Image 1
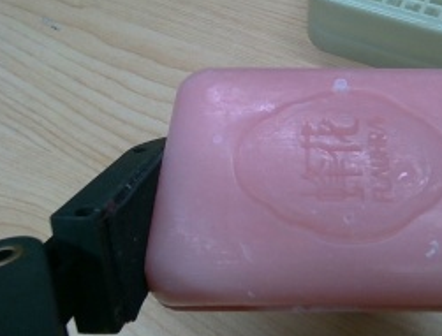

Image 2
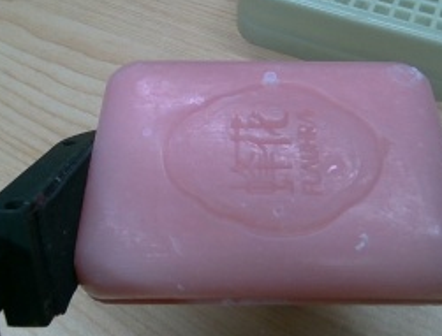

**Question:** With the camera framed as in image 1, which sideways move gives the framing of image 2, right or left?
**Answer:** right

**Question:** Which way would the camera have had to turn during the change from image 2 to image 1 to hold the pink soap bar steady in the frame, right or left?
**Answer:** right

